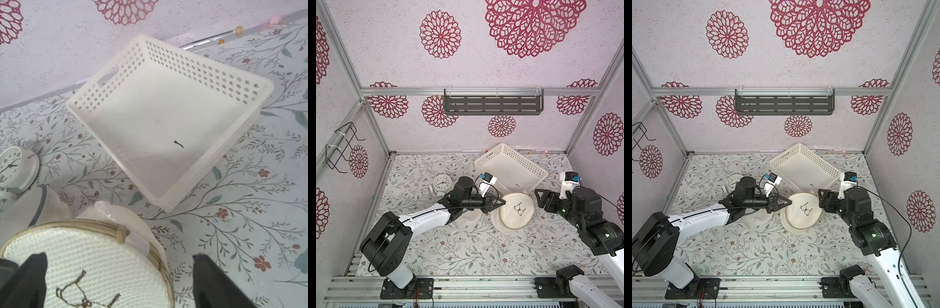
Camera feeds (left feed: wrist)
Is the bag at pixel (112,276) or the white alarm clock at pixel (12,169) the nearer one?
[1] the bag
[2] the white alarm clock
[1] the bag
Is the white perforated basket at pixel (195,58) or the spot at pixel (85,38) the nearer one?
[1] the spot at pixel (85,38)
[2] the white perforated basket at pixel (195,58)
[2] the white perforated basket at pixel (195,58)
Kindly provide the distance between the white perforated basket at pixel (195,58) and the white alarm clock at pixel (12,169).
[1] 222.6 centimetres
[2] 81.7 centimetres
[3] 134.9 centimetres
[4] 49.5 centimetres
[4] 49.5 centimetres
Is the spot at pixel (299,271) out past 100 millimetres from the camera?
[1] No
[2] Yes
[2] Yes
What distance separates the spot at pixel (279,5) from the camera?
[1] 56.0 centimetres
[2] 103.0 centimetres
[1] 56.0 centimetres
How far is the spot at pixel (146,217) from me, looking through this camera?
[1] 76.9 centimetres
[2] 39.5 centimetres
[2] 39.5 centimetres
